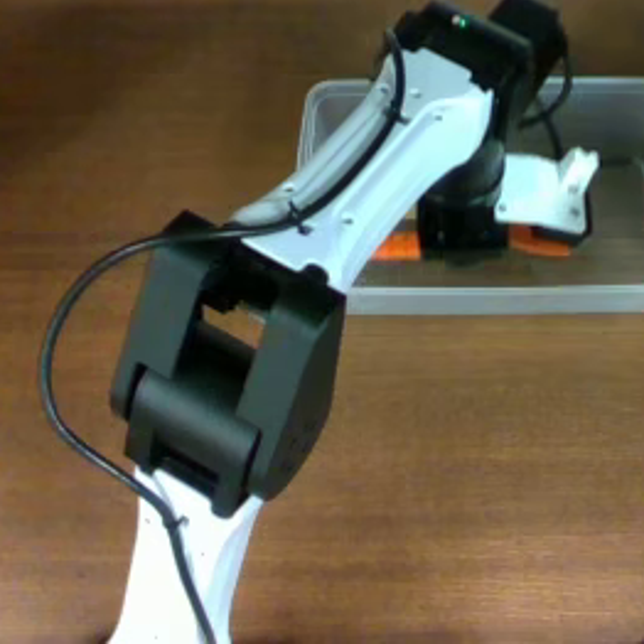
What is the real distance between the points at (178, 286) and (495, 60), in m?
0.228
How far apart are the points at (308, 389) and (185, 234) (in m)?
0.090
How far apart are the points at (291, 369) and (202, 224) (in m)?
0.079
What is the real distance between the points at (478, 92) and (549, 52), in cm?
15.1
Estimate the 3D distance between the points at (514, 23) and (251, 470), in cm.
34.6
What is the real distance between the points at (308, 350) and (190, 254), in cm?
7.0
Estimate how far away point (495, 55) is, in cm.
64.4
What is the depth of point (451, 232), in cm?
79.9
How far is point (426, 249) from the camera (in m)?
0.792
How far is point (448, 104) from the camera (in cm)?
61.2
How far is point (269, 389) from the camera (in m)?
0.511
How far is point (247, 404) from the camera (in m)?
0.517
